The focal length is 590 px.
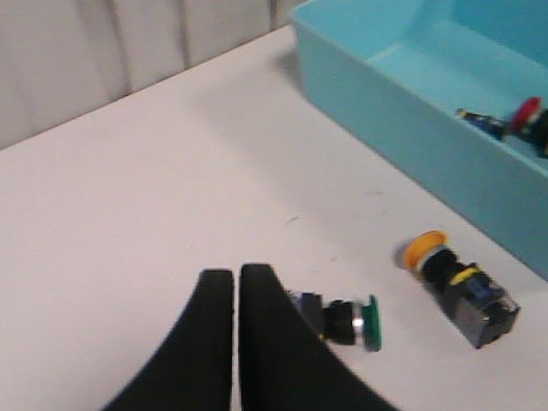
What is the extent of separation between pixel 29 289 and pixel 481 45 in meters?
0.520

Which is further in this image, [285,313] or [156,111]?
[156,111]

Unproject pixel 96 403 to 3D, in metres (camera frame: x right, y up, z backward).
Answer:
(-0.121, -0.134, -0.411)

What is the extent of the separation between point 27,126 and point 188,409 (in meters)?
0.575

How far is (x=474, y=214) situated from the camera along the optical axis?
1.567 ft

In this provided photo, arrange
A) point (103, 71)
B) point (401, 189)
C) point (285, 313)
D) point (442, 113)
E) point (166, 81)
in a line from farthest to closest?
point (166, 81) → point (103, 71) → point (401, 189) → point (442, 113) → point (285, 313)

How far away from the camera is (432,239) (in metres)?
0.442

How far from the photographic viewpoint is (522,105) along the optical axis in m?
0.534

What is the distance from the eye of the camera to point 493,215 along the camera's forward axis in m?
0.457

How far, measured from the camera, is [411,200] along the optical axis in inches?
20.17

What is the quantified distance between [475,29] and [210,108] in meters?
0.312

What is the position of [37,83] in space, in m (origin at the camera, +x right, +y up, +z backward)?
(-0.228, 0.117, -0.553)

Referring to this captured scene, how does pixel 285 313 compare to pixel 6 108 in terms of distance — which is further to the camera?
pixel 6 108

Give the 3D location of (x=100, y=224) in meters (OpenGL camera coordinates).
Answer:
(-0.153, -0.016, -0.515)

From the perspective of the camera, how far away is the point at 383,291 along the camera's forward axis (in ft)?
1.492

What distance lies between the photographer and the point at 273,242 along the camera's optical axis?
1.619 feet

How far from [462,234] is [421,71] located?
21.5 centimetres

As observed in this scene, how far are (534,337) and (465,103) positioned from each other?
0.249 meters

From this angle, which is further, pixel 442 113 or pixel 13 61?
pixel 13 61

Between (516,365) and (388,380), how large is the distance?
8.5 cm

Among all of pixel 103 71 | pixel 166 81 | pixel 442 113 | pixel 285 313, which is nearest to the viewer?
pixel 285 313

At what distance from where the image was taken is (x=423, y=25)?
662 millimetres

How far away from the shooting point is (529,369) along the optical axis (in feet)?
1.353
